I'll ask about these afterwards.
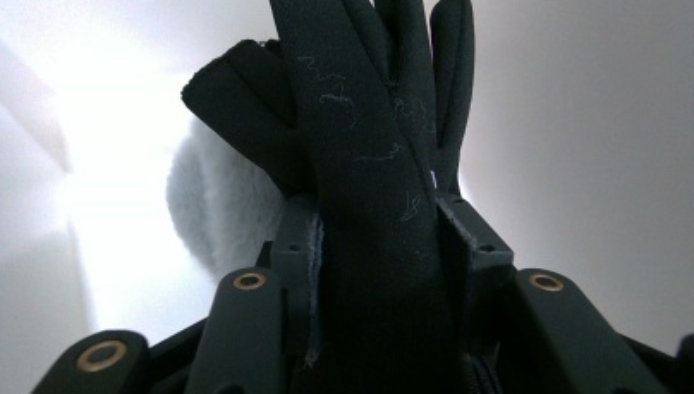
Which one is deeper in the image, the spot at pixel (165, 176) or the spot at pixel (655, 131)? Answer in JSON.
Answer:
{"estimate": "spot at pixel (655, 131)"}
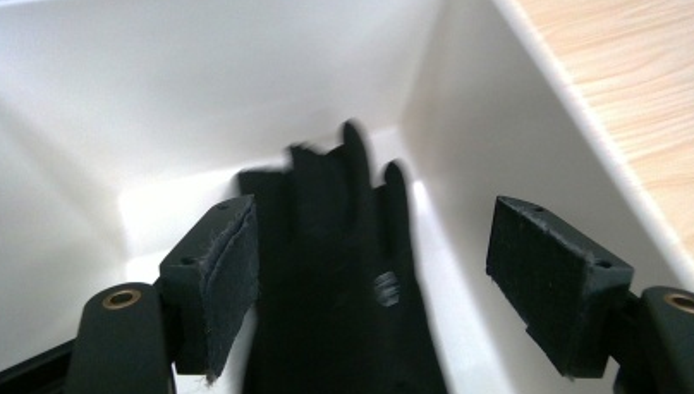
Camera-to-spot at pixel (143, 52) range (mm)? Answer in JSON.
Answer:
{"estimate_mm": 170}
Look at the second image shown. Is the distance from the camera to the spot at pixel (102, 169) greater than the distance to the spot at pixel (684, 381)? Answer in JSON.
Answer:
{"estimate": true}
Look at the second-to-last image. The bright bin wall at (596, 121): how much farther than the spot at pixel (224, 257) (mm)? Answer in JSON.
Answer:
{"estimate_mm": 65}
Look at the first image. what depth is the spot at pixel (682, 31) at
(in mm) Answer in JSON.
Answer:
{"estimate_mm": 294}
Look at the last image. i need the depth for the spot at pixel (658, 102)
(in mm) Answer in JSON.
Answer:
{"estimate_mm": 319}
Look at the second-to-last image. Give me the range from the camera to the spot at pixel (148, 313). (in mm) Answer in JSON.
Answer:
{"estimate_mm": 180}
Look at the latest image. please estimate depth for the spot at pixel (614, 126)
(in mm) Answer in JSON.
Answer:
{"estimate_mm": 305}
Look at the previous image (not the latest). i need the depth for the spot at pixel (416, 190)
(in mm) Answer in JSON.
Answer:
{"estimate_mm": 86}
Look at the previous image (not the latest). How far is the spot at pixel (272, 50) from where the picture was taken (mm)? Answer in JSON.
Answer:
{"estimate_mm": 102}
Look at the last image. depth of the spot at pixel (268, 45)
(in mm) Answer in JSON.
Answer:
{"estimate_mm": 188}
